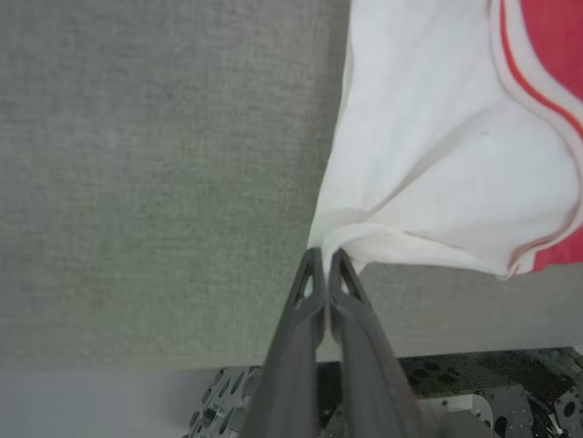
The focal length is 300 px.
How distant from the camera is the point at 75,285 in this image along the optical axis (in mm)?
133

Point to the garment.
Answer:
(444, 177)

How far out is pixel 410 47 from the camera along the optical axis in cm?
10.7

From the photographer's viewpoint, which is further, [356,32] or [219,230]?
[219,230]

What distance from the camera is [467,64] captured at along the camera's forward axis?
0.110m

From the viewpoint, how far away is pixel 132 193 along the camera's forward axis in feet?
0.421

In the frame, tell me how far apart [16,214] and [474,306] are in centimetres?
21.7

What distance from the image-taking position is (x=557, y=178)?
118 millimetres

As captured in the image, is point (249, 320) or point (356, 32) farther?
point (249, 320)

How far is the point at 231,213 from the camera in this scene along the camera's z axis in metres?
0.133

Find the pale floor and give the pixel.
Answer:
(32, 407)

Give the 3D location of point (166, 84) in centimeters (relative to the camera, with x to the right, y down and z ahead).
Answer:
(-4.9, -5.3, 12.1)

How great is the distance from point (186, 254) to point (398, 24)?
12.5 cm

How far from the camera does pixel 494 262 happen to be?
0.138 m

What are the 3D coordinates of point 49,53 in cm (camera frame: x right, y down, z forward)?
(-9.0, -6.2, 11.6)

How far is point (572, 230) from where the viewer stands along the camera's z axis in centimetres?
12.7

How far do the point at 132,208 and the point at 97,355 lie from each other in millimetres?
69

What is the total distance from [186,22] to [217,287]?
10.9 centimetres
